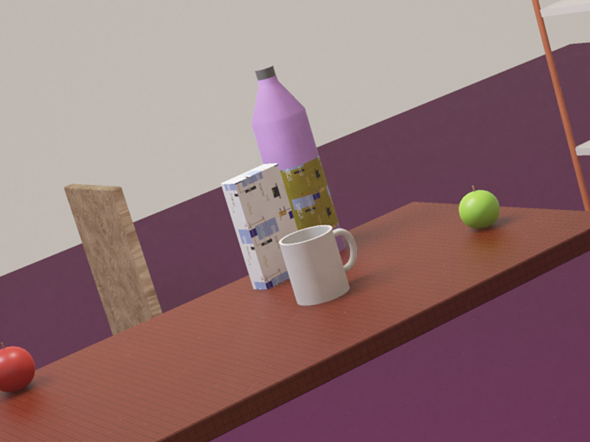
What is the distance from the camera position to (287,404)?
13.067 feet

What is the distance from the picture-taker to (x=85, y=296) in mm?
5848

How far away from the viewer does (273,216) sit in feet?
7.57

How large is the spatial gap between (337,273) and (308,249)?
5.8 centimetres

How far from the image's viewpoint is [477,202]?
2.25 metres

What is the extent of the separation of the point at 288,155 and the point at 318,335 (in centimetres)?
42.8

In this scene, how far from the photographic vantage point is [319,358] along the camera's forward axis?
6.256 ft

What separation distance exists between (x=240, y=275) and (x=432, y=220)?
3084mm

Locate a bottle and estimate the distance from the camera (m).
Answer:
(293, 152), 2.343 m

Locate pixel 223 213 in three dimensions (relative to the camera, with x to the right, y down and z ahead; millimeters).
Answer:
(-311, -34, 6614)

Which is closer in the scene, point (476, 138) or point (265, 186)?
point (265, 186)

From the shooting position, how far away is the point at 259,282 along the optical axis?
230.5 centimetres

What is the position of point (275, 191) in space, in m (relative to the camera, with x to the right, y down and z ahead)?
(-0.030, -0.045, 2.310)

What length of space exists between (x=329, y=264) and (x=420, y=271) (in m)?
0.13

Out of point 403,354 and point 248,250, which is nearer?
point 248,250

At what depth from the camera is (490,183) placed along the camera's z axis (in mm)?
5716

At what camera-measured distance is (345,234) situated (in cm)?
219.3

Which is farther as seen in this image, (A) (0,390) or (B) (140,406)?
(A) (0,390)
